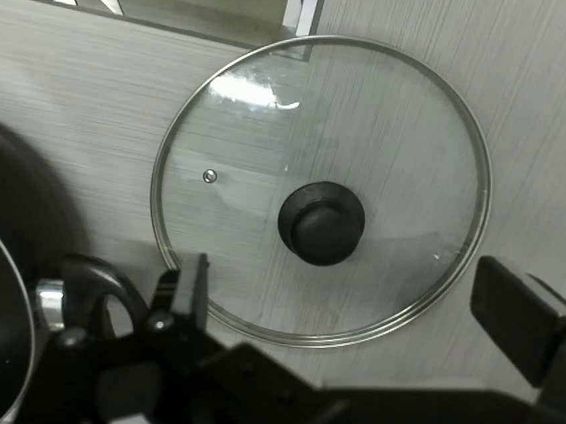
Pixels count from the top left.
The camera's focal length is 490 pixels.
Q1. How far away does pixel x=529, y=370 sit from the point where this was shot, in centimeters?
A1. 13.7

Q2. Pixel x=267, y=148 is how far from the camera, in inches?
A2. 14.0

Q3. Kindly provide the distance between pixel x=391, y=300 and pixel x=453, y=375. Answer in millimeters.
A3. 105

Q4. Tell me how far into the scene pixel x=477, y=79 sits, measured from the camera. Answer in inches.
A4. 13.6

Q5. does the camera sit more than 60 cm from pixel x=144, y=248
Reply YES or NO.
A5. NO

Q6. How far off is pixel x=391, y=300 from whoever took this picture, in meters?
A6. 0.413

